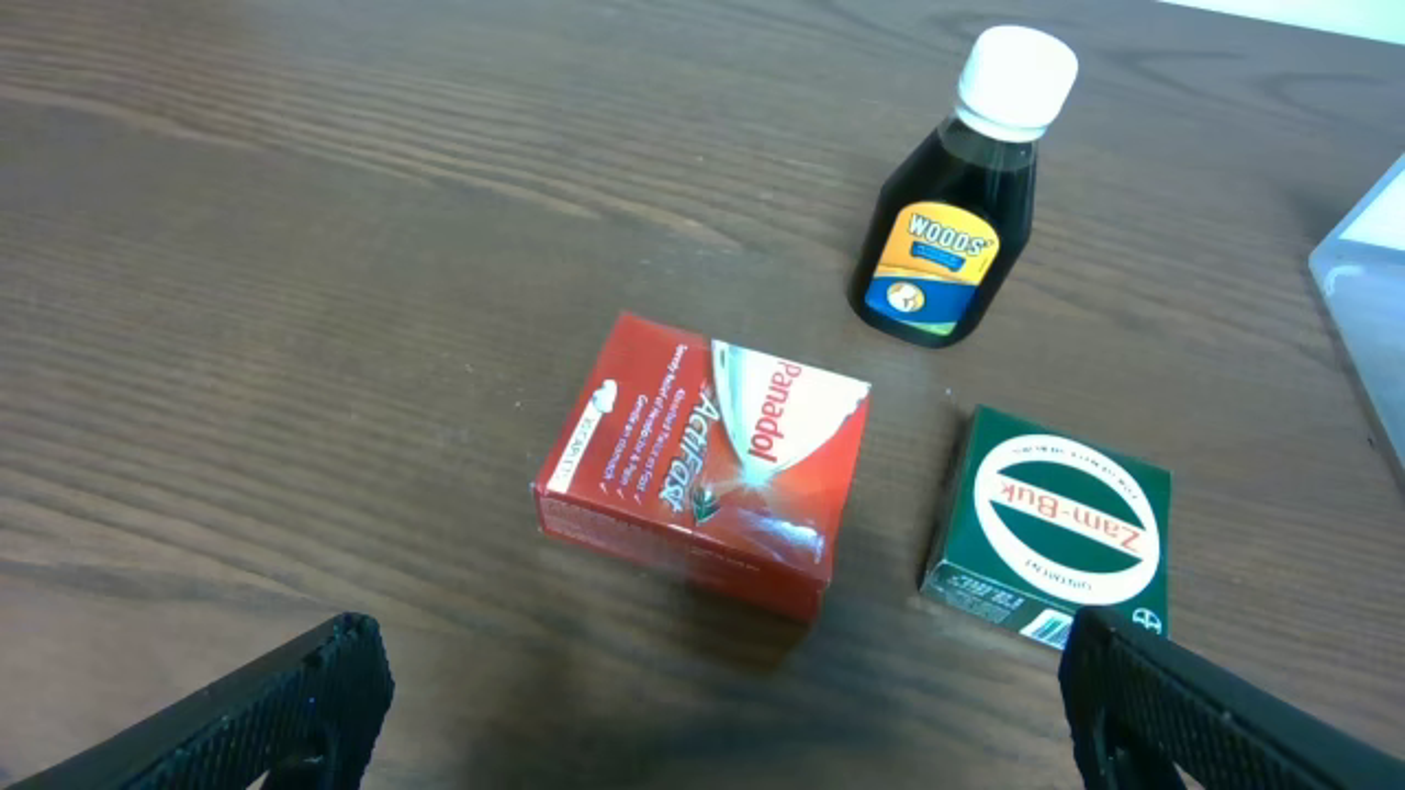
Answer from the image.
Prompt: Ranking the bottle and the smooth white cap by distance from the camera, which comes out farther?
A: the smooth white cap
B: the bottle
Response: B

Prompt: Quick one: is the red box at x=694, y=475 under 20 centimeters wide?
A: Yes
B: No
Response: A

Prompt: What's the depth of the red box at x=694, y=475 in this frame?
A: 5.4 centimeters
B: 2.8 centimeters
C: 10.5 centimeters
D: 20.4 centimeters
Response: D

